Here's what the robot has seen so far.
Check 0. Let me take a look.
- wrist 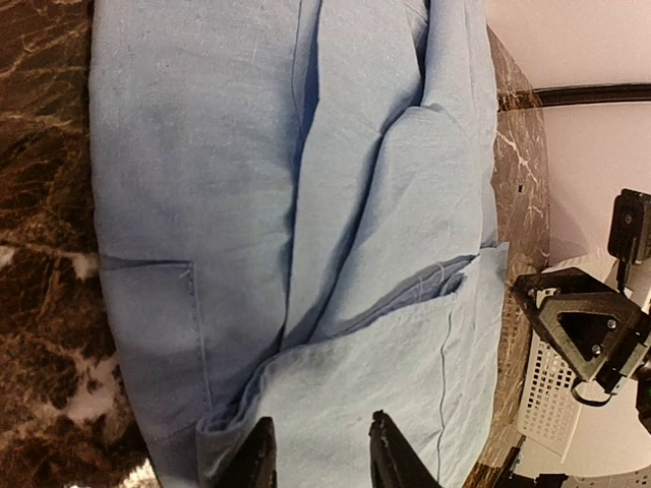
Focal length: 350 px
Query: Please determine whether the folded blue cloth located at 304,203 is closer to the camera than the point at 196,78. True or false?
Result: false
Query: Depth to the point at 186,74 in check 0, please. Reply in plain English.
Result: From where the picture was taken, the point at 186,74 in check 0 is about 76 millimeters away.
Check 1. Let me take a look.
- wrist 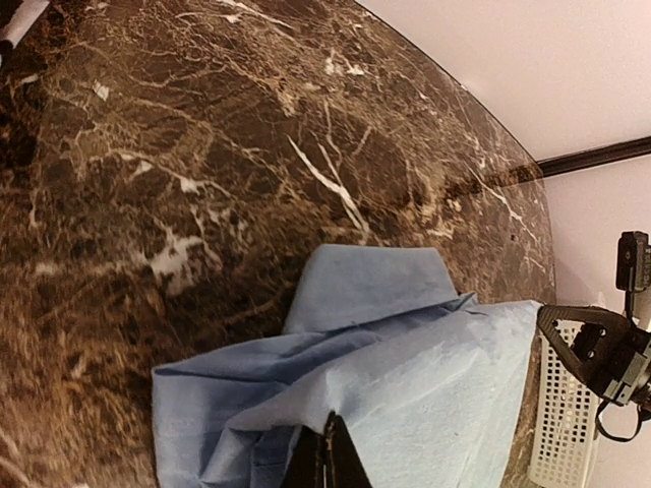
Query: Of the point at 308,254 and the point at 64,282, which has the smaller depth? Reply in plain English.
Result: Measured from the camera, the closer of the point at 308,254 and the point at 64,282 is the point at 64,282.
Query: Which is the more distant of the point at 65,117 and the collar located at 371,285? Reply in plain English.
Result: Of the point at 65,117 and the collar located at 371,285, the more distant from the viewpoint is the collar located at 371,285.
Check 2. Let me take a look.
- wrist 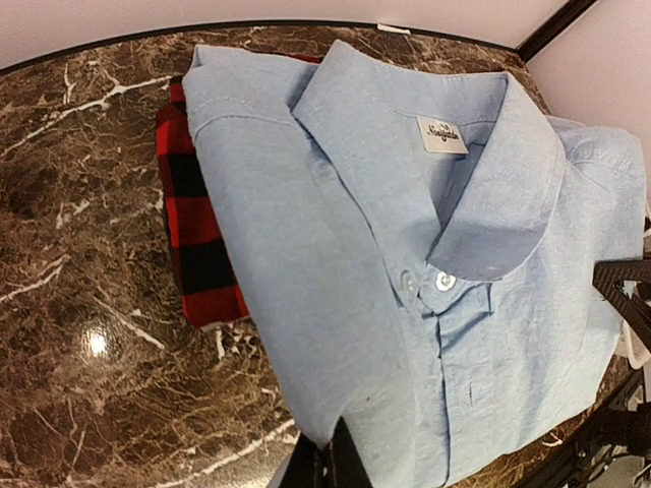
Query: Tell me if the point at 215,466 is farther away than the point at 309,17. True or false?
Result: false
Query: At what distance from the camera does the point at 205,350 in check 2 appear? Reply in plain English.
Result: The z-distance from the camera to the point at 205,350 in check 2 is 301 millimeters.
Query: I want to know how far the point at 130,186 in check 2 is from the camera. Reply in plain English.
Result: From the lens, the point at 130,186 in check 2 is about 317 millimeters away.
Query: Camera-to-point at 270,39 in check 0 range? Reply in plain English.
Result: The z-distance from the camera to the point at 270,39 in check 0 is 89 millimeters.
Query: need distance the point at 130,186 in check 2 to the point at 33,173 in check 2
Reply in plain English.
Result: From the point at 130,186 in check 2 to the point at 33,173 in check 2 it is 125 millimeters.
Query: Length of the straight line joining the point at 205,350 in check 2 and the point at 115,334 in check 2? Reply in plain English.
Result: distance from the point at 205,350 in check 2 to the point at 115,334 in check 2 is roughly 88 millimeters
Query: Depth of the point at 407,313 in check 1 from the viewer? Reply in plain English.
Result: The camera depth at the point at 407,313 in check 1 is 207 millimeters.
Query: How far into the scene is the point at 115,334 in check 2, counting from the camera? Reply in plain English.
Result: Relative to the camera, the point at 115,334 in check 2 sits at a depth of 280 millimeters.
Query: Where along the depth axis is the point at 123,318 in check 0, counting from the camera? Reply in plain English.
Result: The camera sees the point at 123,318 in check 0 at a depth of 73 millimeters.
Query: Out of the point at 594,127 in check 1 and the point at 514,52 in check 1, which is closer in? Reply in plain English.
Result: Of the point at 594,127 in check 1 and the point at 514,52 in check 1, the shallower in depth is the point at 514,52 in check 1.
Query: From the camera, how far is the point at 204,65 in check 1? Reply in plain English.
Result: Relative to the camera, the point at 204,65 in check 1 sits at a depth of 162 millimeters.
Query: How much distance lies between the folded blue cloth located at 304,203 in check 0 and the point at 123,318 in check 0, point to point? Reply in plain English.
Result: The distance of the folded blue cloth located at 304,203 in check 0 from the point at 123,318 in check 0 is about 60 millimeters.
